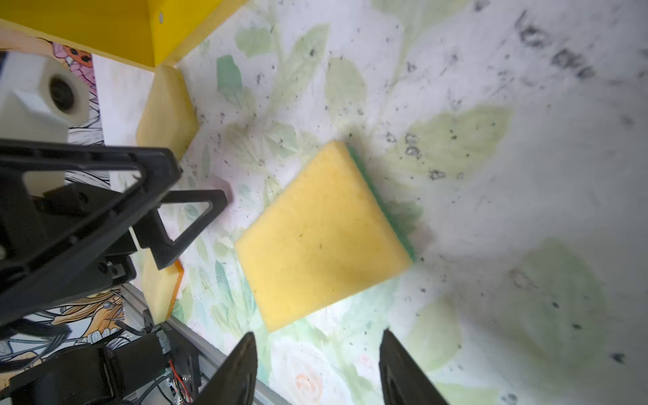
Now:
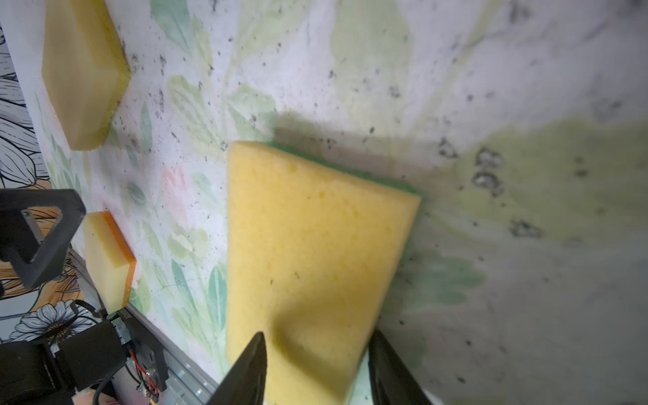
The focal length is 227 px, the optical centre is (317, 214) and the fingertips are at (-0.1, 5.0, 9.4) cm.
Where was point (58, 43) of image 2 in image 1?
[153, 109]
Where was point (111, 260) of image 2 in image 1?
[165, 270]
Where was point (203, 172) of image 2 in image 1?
[245, 183]
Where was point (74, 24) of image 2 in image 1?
[169, 99]
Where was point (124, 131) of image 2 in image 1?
[188, 167]
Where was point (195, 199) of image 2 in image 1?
[238, 205]
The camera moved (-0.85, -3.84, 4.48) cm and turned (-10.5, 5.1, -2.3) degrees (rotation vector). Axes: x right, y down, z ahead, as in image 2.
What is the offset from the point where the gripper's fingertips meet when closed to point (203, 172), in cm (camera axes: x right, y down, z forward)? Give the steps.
Match in image 1: (245, 183)
Lens distortion: small
With the camera's turn undone = (245, 183) rotated by (10.5, -5.1, 2.3) degrees = (220, 134)
Parallax in y = 134 - 172 = -38 px
Pixels from centre = 134 - 214 = -80 px
Depth = (focal length × move down - pixels from centre × move ahead) / parallax = (227 × (-3.84) - (-80) × 4.48) / (-38) = (-871.68 - (-358.4)) / (-38) = -513.28 / (-38) = 13.5 cm
Right of the camera ≈ -6.8 cm
Down from the camera ≈ -2.3 cm
From the fingertips = (right, down, depth) - fingertips = (-6.8, -2.3, 13.5) - (-0.1, 5.0, 9.4) = (-6.7, -7.3, 4.1) cm
Would closing now pinch that exact spot? no
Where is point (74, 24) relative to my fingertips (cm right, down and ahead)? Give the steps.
Match in image 1: (169, 99)
Lens distortion: small
With the camera's turn undone = (169, 99) rotated by (10.5, -5.1, 2.3) degrees = (123, 22)
Parallax in x = 123 - 74 = 49 px
Pixels from centre = 123 - 317 = -194 px
Depth = (focal length × move right - pixels from centre × move ahead) / parallax = (227 × (-0.85) - (-194) × 4.48) / 49 = (-192.95 - (-869.12)) / 49 = 676.17 / 49 = 13.8 cm
Right of the camera ≈ -14.7 cm
Down from the camera ≈ -10.8 cm
From the fingertips = (right, down, depth) - fingertips = (-14.7, -10.8, 13.8) - (-0.1, 5.0, 9.4) = (-14.6, -15.8, 4.4) cm
Would closing now pinch that exact spot? no
